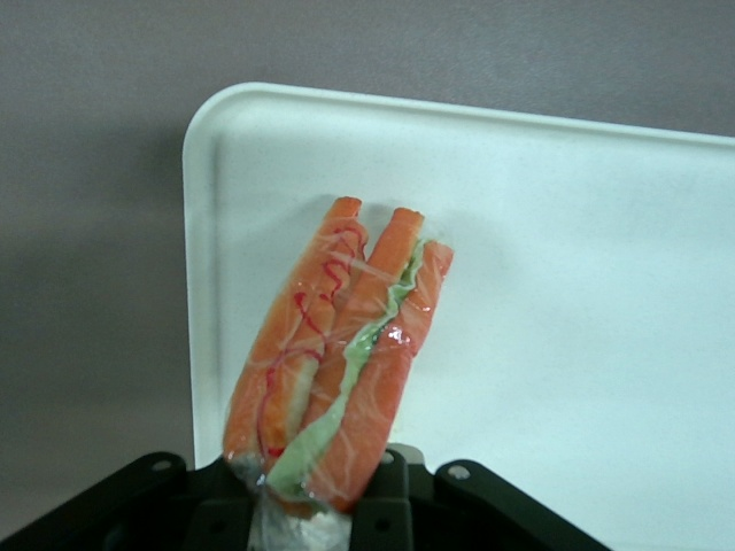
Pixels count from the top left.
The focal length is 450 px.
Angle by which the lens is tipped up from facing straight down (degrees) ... 19
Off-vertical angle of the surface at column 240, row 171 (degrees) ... 86
